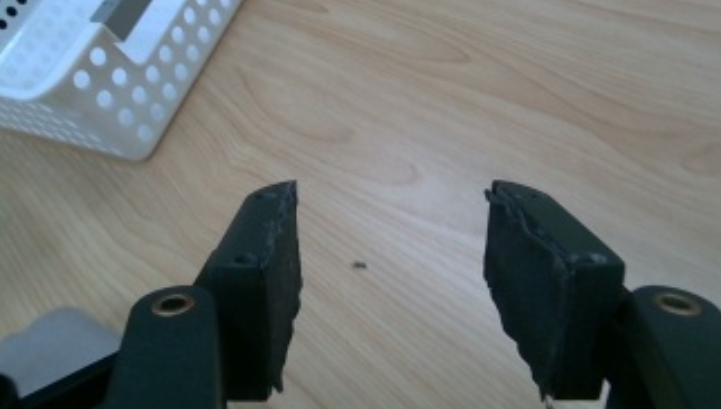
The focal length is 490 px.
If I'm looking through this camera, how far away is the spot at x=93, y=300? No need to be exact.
It's about 24 cm away.
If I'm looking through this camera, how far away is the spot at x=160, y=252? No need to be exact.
It's about 24 cm away.
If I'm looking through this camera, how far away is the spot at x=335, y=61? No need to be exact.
It's about 26 cm away.
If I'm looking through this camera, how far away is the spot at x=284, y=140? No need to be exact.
It's about 25 cm away.
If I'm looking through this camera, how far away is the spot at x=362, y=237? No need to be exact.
It's about 21 cm away.
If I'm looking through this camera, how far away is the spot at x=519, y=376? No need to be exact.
It's about 16 cm away.
